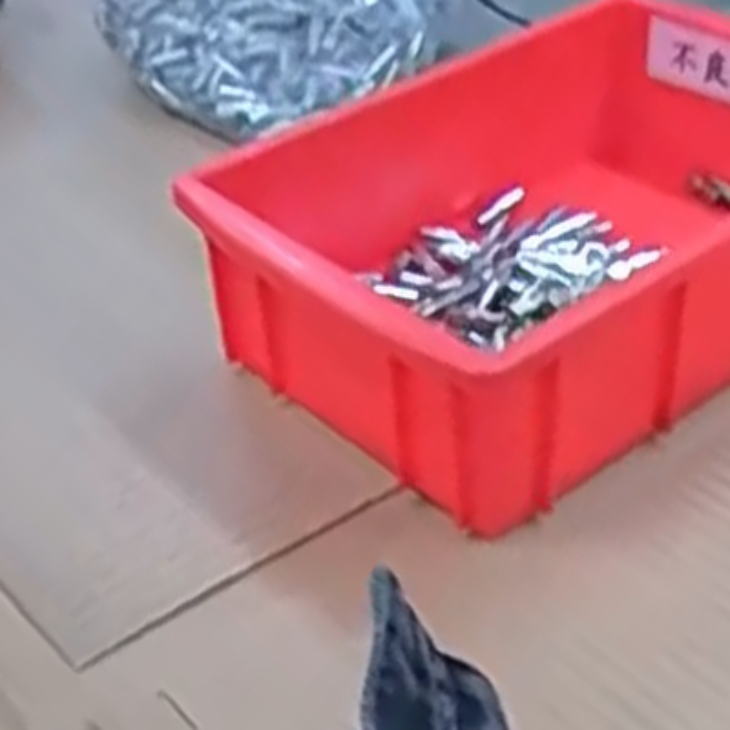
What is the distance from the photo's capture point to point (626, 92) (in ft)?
1.69

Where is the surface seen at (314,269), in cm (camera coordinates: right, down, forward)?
(-1.3, -2.5, 37.3)

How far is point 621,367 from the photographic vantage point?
37.5 cm

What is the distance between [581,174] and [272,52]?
5.21 inches

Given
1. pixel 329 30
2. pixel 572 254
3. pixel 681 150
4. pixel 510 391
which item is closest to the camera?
pixel 510 391

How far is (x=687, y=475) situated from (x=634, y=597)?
0.173 ft

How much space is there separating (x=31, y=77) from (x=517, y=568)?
370mm

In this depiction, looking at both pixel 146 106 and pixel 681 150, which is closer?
pixel 681 150

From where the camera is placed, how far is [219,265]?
1.383ft

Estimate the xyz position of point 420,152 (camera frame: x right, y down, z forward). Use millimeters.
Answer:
(18, -70, 478)

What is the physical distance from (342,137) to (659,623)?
0.18m

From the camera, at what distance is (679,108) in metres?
0.51

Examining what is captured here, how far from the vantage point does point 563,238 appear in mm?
469

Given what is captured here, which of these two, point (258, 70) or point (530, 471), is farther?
point (258, 70)

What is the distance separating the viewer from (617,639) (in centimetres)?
34.7

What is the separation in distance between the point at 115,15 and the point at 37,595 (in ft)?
0.98

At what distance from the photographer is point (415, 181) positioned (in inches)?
18.98

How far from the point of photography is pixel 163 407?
1.405 feet

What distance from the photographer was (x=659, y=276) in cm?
36.3

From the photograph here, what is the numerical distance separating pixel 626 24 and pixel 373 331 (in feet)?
0.65

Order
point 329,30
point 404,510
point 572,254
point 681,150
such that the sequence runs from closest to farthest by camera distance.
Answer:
point 404,510 → point 572,254 → point 681,150 → point 329,30

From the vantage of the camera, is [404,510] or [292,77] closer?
[404,510]

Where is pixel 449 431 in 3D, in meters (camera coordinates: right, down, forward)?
(0.021, 0.017, 0.359)
